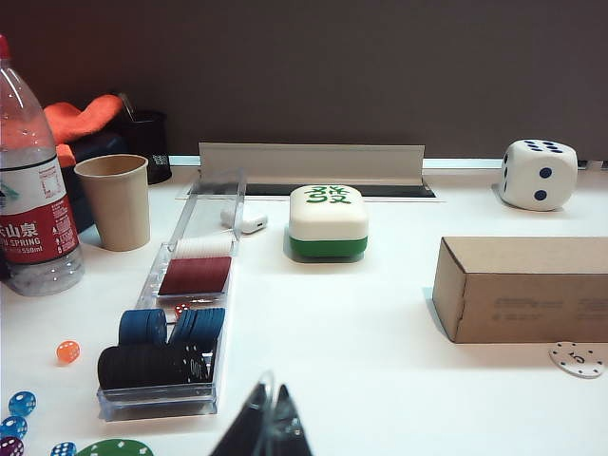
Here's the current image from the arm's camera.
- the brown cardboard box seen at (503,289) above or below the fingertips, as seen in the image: above
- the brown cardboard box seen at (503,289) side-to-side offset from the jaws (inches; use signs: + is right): 6.2
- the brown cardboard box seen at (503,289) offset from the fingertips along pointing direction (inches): 8.2
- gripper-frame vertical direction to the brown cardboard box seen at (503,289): down
